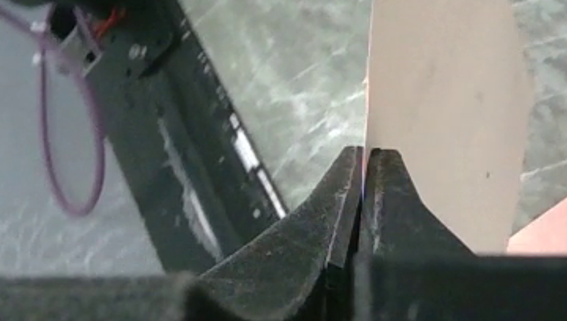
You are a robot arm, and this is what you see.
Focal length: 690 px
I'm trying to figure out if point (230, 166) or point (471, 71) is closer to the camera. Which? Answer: point (471, 71)
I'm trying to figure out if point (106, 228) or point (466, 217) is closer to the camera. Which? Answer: point (466, 217)
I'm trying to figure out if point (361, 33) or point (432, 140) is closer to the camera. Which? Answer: point (432, 140)
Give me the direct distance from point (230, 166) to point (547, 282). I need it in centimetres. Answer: 51.3
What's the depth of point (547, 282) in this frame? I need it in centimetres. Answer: 3.3
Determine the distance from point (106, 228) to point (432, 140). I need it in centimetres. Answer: 48.6
